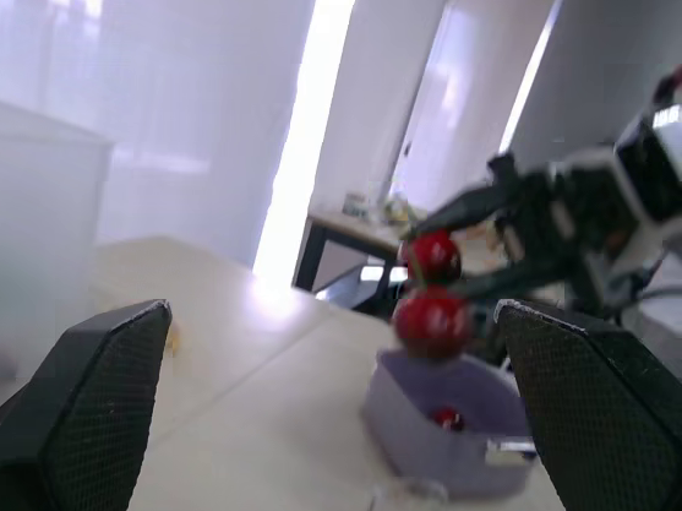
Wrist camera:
Q1. Give your best guess for how wide the cherry at pixel x=438, y=313 is. Give it in cm. Digits only.
A1. 3.2

